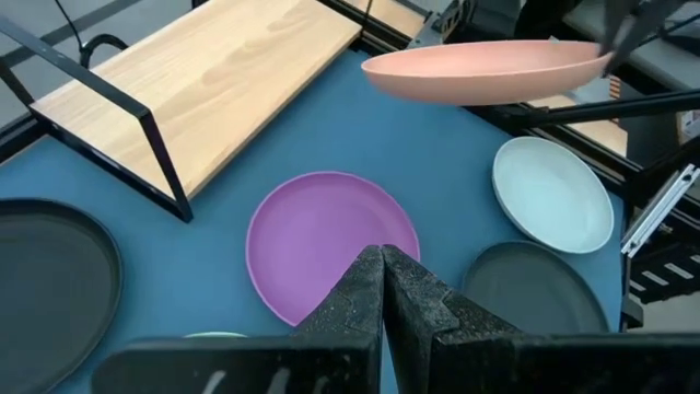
- What's the range from the camera to the shelf board at (x=208, y=89)? No need to be exact. Answer in a sentence.
- The z-distance from the camera to the shelf board at (x=208, y=89) is 0.43m.
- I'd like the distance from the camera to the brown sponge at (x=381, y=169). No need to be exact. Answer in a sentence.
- I don't see the brown sponge anywhere in the frame.
